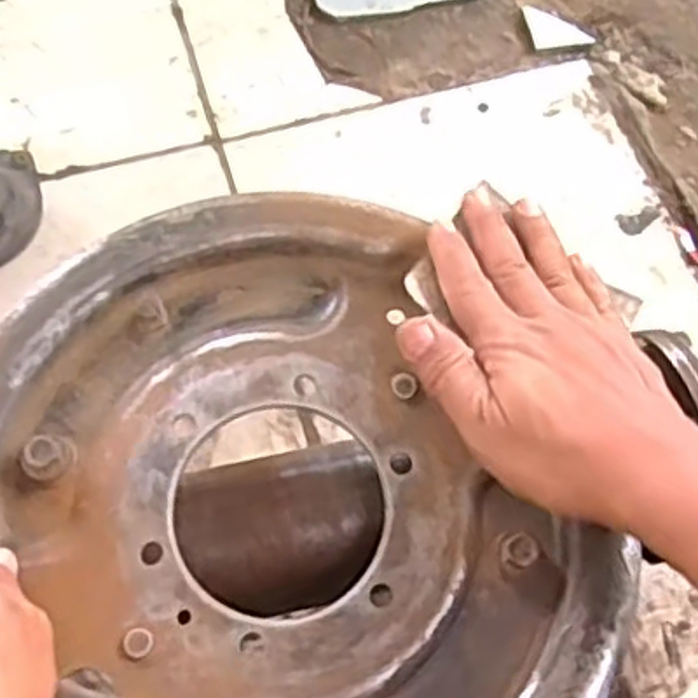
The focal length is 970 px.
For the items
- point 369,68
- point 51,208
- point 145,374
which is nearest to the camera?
point 145,374

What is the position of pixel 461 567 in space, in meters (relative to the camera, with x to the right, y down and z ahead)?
(0.048, 0.093, 0.421)

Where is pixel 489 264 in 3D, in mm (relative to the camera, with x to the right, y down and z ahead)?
(64, -39, 442)

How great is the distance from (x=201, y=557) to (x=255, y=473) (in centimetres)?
4.7

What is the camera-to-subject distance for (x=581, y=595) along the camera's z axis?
0.406 m

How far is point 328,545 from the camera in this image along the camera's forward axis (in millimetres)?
456

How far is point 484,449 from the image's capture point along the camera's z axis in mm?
395

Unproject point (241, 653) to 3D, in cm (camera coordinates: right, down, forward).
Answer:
(-4.4, 12.4, 40.6)

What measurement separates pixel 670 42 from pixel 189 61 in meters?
0.505

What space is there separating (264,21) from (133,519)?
706 millimetres

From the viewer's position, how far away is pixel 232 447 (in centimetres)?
81.9

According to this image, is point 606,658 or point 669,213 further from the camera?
point 669,213

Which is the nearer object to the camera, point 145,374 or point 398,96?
point 145,374

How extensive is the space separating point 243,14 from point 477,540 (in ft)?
2.414

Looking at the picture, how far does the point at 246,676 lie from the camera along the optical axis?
0.404 metres

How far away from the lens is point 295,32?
0.992 metres

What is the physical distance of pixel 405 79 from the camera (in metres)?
0.986

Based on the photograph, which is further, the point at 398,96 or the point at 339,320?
the point at 398,96

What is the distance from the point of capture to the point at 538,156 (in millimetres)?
949

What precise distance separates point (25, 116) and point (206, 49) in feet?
0.632

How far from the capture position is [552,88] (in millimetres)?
981

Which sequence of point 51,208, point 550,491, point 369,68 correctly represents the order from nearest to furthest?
1. point 550,491
2. point 51,208
3. point 369,68

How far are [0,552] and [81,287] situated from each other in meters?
0.121
